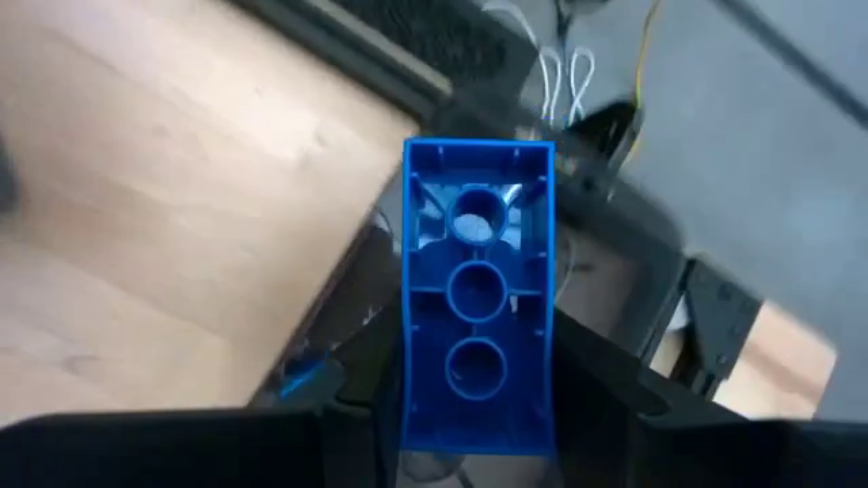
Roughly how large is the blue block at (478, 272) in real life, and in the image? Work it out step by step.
True size ≈ 6.5 cm
Edge pixels: (478, 140), (478, 452)
Size in the image = 452 - 140 = 312 px
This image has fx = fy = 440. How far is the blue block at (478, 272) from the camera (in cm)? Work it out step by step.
Depth = focal length · true size / size in the image = 440 · 6.5 / 312 = 9.2 cm
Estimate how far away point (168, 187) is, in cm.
22.8
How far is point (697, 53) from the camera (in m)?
1.31
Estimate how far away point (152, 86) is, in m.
0.23
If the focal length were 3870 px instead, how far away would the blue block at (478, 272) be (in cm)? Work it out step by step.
Depth = focal length · true size / size in the image = 3870 · 6.5 / 312 = 80.6 cm
